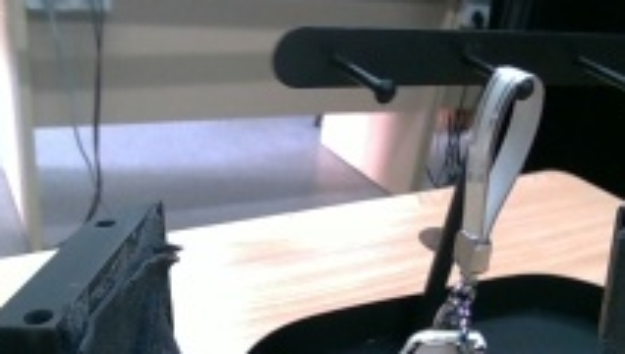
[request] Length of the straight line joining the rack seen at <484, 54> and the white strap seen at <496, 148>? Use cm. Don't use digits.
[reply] Five centimetres.
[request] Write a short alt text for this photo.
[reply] A strap with metal fittings hangs from a peg on a black rack above a light wooden tabletop.
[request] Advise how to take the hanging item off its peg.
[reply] Grip the strap and slide its loop off the peg's end.
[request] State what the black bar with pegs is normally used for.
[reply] Hanging small items such as keys
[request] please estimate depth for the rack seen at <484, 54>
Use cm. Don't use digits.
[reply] Twenty-nine centimetres.
